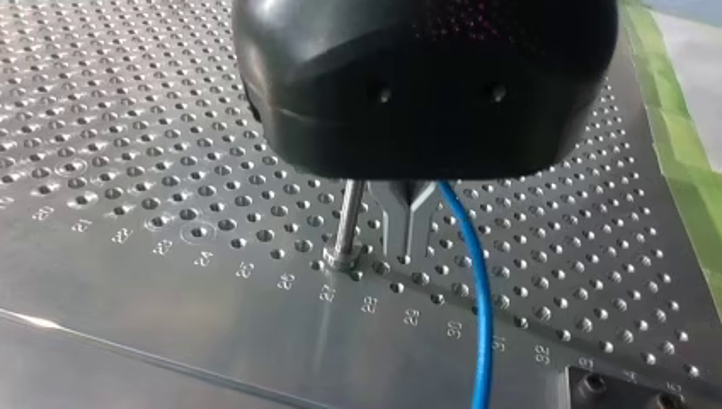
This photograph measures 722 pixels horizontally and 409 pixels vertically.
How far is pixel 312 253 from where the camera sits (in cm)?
25.5

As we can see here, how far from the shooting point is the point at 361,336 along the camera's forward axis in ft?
0.732

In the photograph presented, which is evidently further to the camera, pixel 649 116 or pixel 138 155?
pixel 649 116

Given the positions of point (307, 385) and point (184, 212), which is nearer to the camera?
point (307, 385)

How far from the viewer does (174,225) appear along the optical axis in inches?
9.97

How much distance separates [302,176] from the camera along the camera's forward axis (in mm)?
297

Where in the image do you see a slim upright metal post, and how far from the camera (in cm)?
(349, 222), 23.6 cm

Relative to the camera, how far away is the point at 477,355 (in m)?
0.226

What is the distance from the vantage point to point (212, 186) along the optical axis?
0.279m

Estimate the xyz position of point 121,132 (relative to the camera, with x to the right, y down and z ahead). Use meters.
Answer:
(-0.142, -0.051, 0.300)

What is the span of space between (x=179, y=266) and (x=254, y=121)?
12.9 cm

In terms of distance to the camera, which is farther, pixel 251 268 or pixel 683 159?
pixel 683 159

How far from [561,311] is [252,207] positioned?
16.4cm

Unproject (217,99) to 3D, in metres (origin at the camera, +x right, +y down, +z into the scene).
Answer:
(-0.099, -0.080, 0.343)

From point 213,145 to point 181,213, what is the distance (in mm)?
60

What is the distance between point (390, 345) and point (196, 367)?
0.079m

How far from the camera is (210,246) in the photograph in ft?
0.811

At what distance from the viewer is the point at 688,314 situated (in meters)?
0.265
